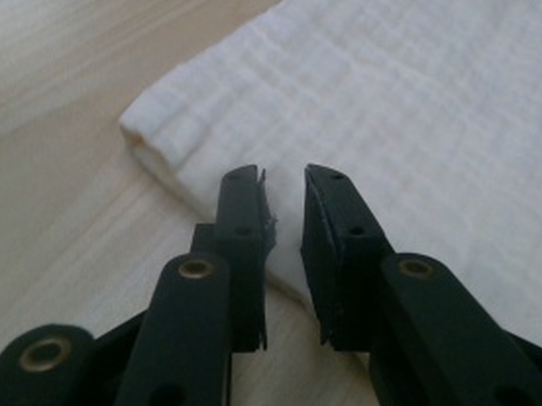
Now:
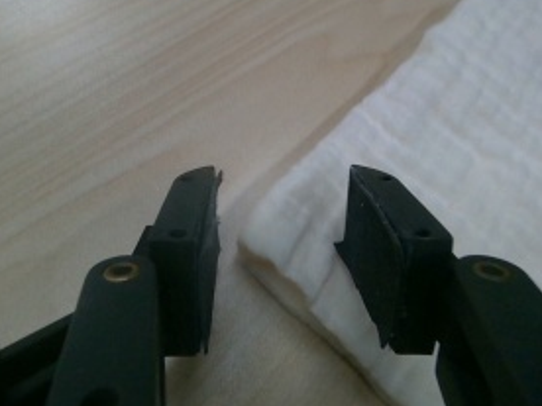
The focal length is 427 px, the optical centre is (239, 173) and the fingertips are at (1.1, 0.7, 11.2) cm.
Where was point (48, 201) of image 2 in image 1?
out of view
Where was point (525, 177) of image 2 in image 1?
[395, 80]
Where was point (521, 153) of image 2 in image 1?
[395, 62]
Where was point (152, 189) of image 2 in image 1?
[59, 134]
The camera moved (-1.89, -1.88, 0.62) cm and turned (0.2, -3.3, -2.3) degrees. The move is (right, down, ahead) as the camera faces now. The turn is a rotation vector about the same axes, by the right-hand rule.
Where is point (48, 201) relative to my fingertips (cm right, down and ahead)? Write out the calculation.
Same point in image 1: out of view, so can't triangulate
Depth by eye: about 12.0 cm
Right of the camera = (x - centre x) * depth / focal length = (48 - 239) * 12.0 / 427 = -5.4 cm
Down from the camera = (y - centre y) * depth / focal length = (201 - 173) * 12.0 / 427 = 0.8 cm
Offset = (right, down, depth) - fingertips = (-5.4, 0.8, 12.0) - (1.1, 0.7, 11.2) = (-6.5, 0.1, 0.8) cm
Is that point where the fingertips would close? no
